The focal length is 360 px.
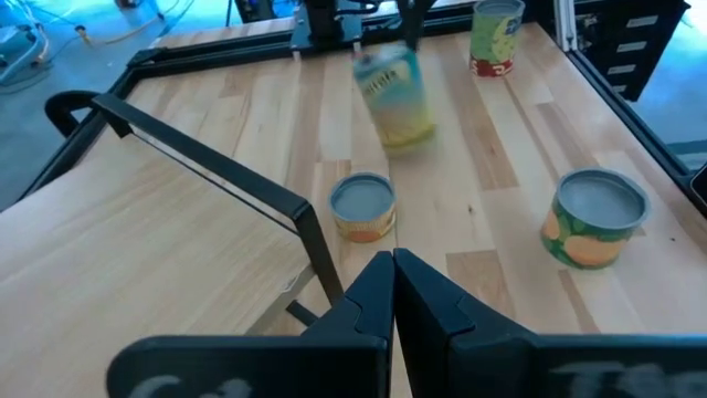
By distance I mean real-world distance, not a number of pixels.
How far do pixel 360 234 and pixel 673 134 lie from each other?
183.6 cm

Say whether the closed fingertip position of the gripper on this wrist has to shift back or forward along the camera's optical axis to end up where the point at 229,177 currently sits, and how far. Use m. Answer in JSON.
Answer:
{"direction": "forward", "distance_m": 0.055}

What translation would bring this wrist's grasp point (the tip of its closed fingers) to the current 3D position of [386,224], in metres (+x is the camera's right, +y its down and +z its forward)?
(0.018, 0.002, 0.233)

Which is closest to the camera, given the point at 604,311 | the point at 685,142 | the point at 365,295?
the point at 365,295

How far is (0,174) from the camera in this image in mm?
1973

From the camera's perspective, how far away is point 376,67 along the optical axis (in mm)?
348

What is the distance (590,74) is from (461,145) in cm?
22.6

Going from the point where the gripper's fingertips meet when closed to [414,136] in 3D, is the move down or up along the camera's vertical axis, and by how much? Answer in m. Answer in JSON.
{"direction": "up", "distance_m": 0.092}

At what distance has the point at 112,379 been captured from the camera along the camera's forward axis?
0.037 meters

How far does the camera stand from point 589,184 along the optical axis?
294 millimetres

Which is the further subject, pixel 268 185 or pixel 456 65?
pixel 456 65

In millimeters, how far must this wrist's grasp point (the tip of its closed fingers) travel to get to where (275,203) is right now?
61

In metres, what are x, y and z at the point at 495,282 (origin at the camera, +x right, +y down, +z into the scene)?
(0.118, 0.068, 0.304)

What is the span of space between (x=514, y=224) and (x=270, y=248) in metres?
0.253

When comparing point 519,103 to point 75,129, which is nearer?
point 519,103

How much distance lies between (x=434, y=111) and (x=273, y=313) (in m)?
0.385

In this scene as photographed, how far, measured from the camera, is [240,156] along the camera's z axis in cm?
46.5

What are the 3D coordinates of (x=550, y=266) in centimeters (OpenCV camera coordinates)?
(16.7, 5.5, 30.6)

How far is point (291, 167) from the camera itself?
0.438m

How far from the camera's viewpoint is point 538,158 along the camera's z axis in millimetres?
391

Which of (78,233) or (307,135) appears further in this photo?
(307,135)

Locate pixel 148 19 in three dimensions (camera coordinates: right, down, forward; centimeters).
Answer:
(-195.8, -172.1, 332.8)

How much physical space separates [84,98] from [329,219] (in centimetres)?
48.2

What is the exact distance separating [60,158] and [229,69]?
0.293 metres

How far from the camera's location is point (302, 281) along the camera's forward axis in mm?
167

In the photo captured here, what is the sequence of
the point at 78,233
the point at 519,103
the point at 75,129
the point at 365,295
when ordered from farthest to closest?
the point at 75,129 → the point at 519,103 → the point at 78,233 → the point at 365,295

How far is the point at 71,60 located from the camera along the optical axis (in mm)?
2920
